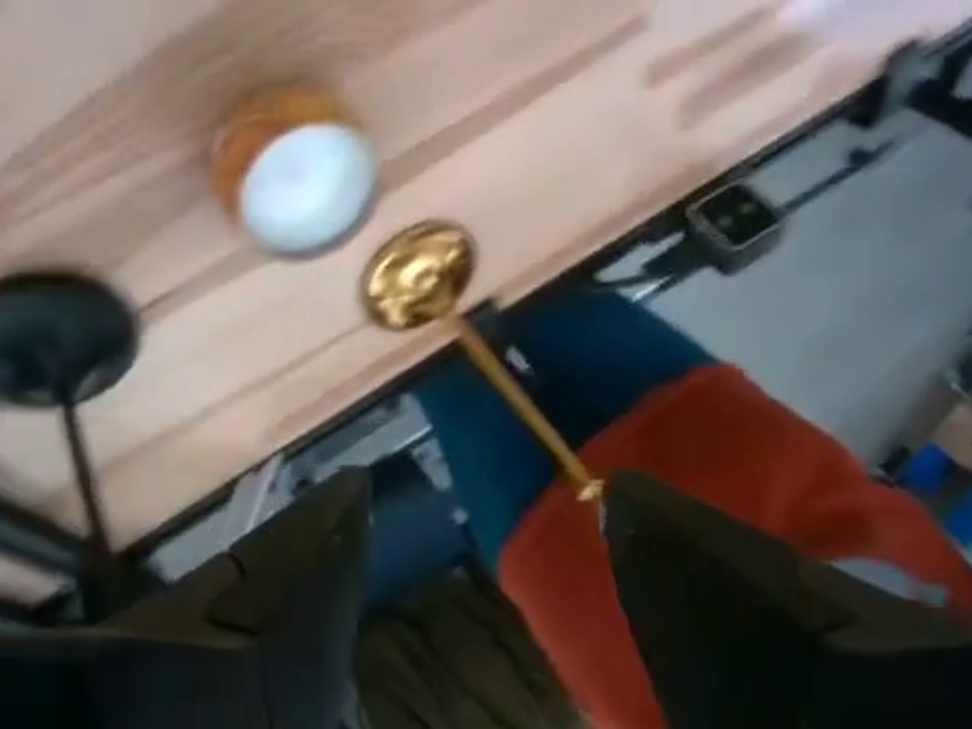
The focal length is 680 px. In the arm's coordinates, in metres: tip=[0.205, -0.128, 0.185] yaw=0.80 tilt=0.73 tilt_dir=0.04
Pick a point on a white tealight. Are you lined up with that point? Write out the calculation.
White tealight: at (304, 179)
Going straight down, the gripper lands at: (134, 71)
Gap right in the image ≈ 0.041 m
Gap up in the image ≈ -0.037 m
Image right, in the arm's axes = (cos(yaw), sin(yaw)) = (cos(0.80), sin(0.80)) = (0.697, 0.717)
Image up, in the arm's axes = (-sin(yaw), cos(yaw)) = (-0.717, 0.697)
Move = gap right · image right + gap up · image up = 0.041 · (0.697, 0.717) + (-0.037) · (-0.717, 0.697) = (0.055, 0.004) m
New position = tip + move = (0.205, -0.128) + (0.055, 0.004) = (0.260, -0.124) m
Distance to move = √(0.055² + 0.004²) = 0.055 m
Lined up (within 0.02 m)? 0.055 ≥ 0.02, so no
